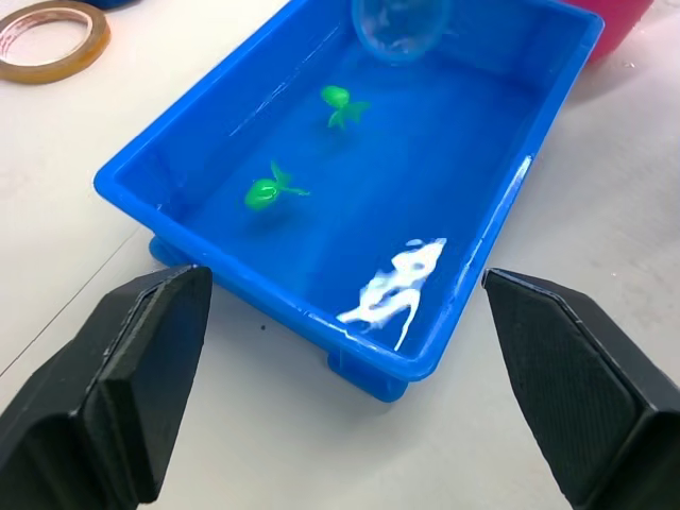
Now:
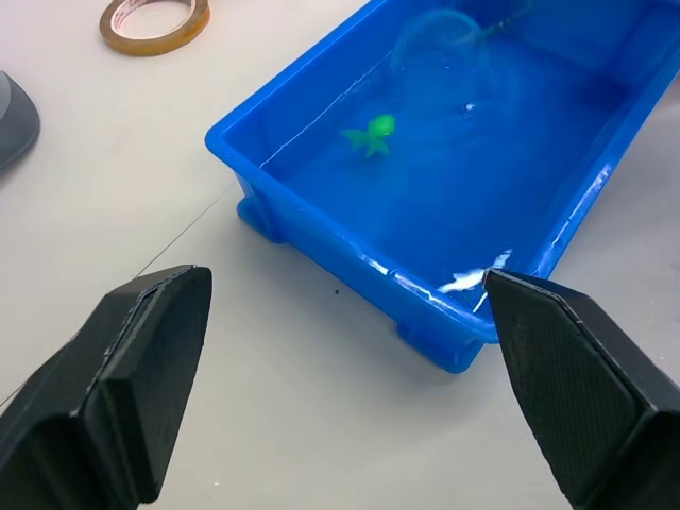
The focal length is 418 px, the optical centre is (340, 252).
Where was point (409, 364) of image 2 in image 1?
[344, 396]
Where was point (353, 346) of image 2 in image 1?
[285, 384]
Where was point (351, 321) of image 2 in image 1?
[280, 357]
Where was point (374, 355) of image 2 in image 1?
[307, 391]
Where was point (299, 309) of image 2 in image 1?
[224, 351]
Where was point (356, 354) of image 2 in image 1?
[288, 392]
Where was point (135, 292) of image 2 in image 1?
on the gripper
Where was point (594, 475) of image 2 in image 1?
on the gripper
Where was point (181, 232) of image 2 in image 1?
[88, 278]
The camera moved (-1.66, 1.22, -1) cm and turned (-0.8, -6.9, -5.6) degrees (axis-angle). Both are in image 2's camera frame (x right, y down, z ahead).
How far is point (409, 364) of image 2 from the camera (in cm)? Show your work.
In image 1: (344, 396)
Lens distortion: small
Corrected for the turn = (344, 396) rotated by (0.8, 6.9, 5.6) degrees = (381, 393)
Parallax in y = 393 - 364 = 29 px
Pixels from centre = 393 - 252 = 141 px
Depth = (focal length * move down - pixels from centre * move ahead) / parallax = (418 * 1.22 - 141 * (-1)) / 29 = (509.96 - (-141)) / 29 = 650.96 / 29 = 22.4 cm
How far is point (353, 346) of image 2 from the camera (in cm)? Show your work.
In image 1: (285, 384)
Lens distortion: small
Corrected for the turn = (285, 384) rotated by (0.8, 6.9, 5.6) degrees = (324, 373)
Parallax in x = 324 - 353 = -29 px
Pixels from centre = 324 - 340 = -16 px
Depth = (focal length * move right - pixels from centre * move ahead) / parallax = (418 * (-1.66) - (-16) * (-1)) / (-29) = (-693.88 - 16) / (-29) = -709.88 / (-29) = 24.5 cm
